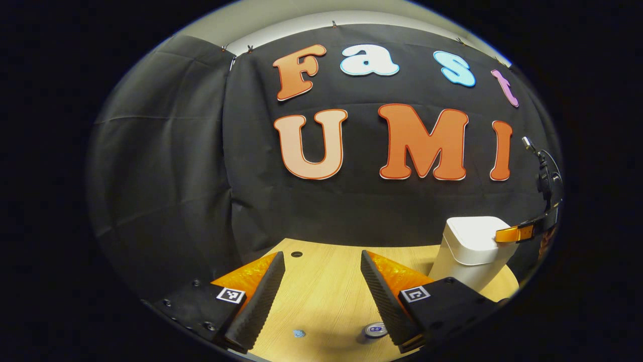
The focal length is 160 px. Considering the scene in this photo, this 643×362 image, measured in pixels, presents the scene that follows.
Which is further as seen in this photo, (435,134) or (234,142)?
(234,142)

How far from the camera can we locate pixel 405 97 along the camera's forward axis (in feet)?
1.411

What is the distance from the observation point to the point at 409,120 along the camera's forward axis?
447mm

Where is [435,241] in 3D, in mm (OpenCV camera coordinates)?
(490, 277, 520)

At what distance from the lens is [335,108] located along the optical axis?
532 mm

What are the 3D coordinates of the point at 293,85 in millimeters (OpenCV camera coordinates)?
(-119, -482, 564)

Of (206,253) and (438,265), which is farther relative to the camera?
(206,253)

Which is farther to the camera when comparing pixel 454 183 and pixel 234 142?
pixel 234 142

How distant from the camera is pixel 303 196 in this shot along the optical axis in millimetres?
664

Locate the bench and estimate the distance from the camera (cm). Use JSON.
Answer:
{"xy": [327, 297], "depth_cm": 35.9}

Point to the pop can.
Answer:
(373, 330)

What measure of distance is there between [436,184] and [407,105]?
33.3 cm

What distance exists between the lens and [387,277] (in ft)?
0.309

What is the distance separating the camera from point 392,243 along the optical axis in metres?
0.587

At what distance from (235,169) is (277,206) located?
0.290 metres

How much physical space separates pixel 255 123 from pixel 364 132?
1.636ft

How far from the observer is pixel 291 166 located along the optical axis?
655mm

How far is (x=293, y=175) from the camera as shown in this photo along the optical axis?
66.0 centimetres

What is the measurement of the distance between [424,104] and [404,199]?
403mm
